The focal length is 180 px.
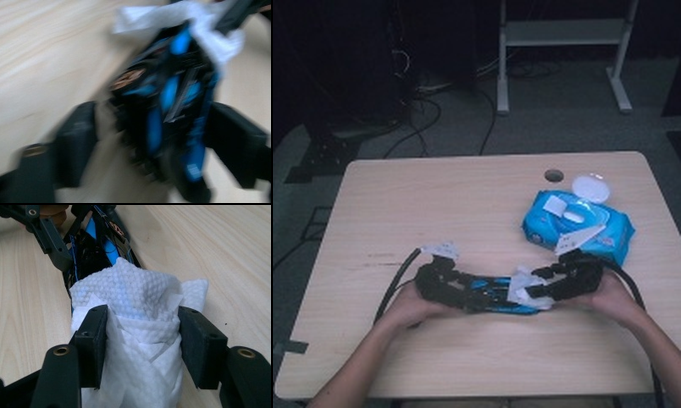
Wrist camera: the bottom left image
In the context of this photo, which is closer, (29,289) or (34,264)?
(29,289)

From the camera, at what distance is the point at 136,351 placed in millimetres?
86

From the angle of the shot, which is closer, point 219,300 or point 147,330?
point 147,330

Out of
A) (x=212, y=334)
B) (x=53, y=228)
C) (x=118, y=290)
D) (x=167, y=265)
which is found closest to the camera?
(x=212, y=334)

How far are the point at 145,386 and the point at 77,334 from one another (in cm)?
3.8

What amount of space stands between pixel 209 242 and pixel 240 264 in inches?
1.53

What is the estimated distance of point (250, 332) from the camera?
0.438 ft

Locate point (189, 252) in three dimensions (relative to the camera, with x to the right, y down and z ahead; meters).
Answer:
(0.053, -0.053, 0.184)

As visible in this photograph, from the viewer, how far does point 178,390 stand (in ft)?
0.28

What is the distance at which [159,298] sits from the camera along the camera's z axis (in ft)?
0.33

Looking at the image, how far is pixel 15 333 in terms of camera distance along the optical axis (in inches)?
6.68

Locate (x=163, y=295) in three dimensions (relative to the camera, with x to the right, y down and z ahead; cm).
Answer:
(1.5, -0.6, 10.1)

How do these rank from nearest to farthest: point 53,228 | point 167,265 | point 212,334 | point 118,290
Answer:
1. point 212,334
2. point 118,290
3. point 53,228
4. point 167,265

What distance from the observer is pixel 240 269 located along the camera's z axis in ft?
0.54

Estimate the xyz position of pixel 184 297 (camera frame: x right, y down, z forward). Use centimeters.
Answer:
(2.9, -0.5, 11.4)

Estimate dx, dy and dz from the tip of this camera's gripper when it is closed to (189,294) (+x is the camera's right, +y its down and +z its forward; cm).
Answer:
(3.0, -1.3, 0.0)

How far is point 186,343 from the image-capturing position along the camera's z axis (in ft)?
0.28

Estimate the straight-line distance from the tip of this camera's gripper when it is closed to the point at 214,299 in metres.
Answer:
0.07

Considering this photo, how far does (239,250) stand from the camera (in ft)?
0.57

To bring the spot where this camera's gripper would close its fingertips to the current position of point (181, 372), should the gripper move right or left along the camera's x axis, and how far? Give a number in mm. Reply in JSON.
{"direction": "right", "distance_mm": 20}

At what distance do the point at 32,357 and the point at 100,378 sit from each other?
4.30 inches

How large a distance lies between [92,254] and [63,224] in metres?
0.14

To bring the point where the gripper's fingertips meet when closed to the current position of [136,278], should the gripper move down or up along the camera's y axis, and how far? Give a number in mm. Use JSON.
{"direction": "up", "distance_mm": 21}

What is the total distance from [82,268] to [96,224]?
0.04 metres

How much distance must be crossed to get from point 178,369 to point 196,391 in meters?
0.04

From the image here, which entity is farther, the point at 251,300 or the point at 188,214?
the point at 188,214

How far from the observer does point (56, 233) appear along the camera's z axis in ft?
0.47
